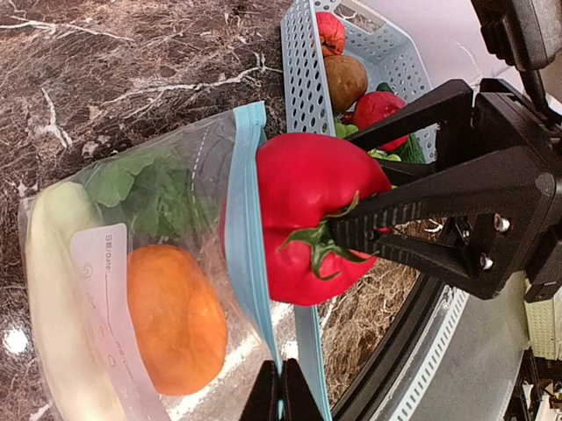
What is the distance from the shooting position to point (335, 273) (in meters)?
0.12

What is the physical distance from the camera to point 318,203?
0.359 feet

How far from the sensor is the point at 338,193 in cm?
10.9

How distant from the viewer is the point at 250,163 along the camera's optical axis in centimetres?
11.5

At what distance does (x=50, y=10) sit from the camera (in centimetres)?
21.3

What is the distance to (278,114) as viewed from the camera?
0.32 metres

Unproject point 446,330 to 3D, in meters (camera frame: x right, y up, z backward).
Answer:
(0.253, -0.173, -0.366)

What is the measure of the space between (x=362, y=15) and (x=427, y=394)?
529 millimetres

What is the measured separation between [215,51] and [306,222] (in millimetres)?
275

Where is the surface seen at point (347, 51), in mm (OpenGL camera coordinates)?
(112, 243, -403)

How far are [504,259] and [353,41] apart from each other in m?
0.41

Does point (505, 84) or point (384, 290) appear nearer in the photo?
point (505, 84)

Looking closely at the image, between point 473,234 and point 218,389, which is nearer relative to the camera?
point 473,234

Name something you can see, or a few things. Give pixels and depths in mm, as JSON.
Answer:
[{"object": "limp zip-top bag", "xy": [133, 188], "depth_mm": 231}]

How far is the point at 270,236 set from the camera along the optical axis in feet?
0.38

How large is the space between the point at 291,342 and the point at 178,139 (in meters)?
0.21

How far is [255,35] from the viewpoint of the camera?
337 millimetres

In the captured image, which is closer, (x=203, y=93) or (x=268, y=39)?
(x=203, y=93)
